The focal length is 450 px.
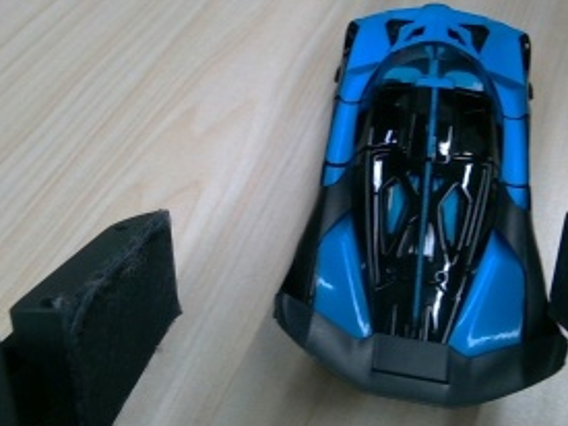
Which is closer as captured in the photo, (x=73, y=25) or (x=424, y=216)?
(x=424, y=216)

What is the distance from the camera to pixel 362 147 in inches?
5.20

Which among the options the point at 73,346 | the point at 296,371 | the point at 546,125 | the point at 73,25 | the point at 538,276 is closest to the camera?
the point at 73,346

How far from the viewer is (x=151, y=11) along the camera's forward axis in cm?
22.5

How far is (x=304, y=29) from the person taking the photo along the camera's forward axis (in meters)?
0.203

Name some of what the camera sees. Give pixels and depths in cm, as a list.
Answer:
- small blue car [428, 203]: 11.8 cm

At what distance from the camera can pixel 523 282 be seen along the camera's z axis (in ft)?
0.319

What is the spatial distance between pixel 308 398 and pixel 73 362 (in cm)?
8.3

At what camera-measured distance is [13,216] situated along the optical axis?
0.591ft

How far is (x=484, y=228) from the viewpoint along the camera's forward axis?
0.115m

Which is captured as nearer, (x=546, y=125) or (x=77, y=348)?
(x=77, y=348)

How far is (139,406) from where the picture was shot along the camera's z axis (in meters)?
0.139

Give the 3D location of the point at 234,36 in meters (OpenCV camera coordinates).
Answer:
(-0.022, -0.082, 0.208)

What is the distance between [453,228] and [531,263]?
22mm

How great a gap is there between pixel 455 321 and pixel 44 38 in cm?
22.9

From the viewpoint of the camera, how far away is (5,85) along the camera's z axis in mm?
216

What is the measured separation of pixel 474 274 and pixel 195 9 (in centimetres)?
18.3

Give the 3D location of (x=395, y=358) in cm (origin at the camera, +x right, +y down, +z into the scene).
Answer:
(2.6, 3.4, 10.3)
